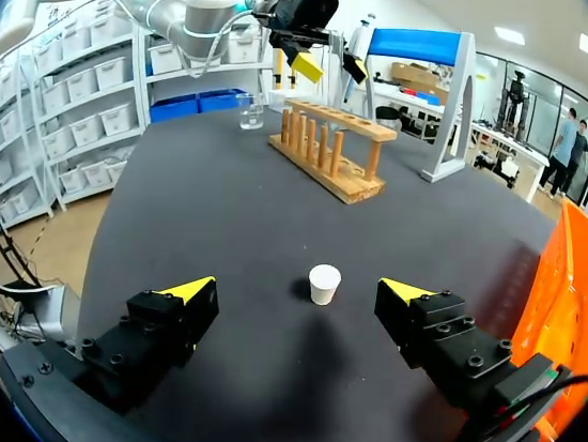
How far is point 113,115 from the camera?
49.36 inches

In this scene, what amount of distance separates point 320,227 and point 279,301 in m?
0.095

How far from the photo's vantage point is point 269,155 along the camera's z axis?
0.373 metres

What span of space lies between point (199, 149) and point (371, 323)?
1.362 ft

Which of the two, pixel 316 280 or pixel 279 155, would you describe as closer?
pixel 316 280

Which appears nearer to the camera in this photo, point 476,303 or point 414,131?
point 476,303

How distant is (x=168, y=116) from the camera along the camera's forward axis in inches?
56.77

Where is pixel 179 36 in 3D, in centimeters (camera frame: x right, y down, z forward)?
(-24.7, -37.7, 30.7)

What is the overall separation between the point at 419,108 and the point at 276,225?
202.1 centimetres

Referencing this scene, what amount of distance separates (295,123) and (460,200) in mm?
289

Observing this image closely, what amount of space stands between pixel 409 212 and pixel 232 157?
291 millimetres

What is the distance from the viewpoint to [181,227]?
223mm

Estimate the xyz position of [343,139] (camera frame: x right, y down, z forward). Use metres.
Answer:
(0.108, -0.175, 0.458)

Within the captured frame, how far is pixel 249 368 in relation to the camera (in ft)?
0.392

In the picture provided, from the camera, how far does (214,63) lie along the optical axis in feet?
4.524

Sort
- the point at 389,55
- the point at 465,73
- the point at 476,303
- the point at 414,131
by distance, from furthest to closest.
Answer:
1. the point at 414,131
2. the point at 389,55
3. the point at 465,73
4. the point at 476,303

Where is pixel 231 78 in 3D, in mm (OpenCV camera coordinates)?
(-673, -1481, 1970)

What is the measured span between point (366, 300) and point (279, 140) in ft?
1.066

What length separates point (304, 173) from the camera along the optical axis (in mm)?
323

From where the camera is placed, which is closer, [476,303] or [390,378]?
[390,378]

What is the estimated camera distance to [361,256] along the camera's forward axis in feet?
0.649

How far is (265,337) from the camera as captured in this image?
138 mm

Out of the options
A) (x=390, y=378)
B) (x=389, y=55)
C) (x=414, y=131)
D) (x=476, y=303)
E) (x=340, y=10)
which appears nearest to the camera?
(x=390, y=378)
